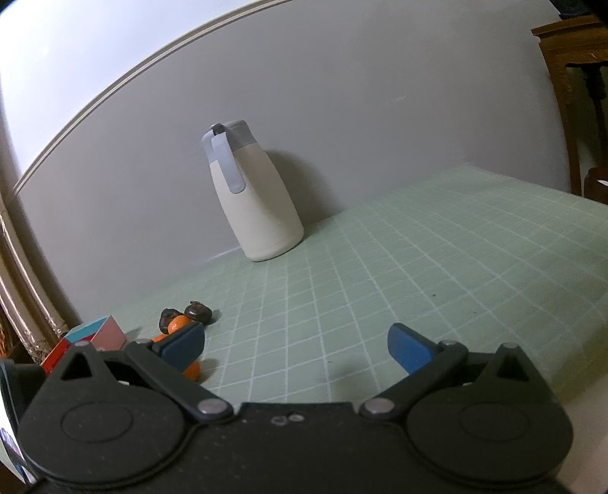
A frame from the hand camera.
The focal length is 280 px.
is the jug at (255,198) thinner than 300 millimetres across Yes
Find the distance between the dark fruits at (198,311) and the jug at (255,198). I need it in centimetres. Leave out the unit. 21.6
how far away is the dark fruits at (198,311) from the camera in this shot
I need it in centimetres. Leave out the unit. 38.3
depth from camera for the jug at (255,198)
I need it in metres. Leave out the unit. 0.482
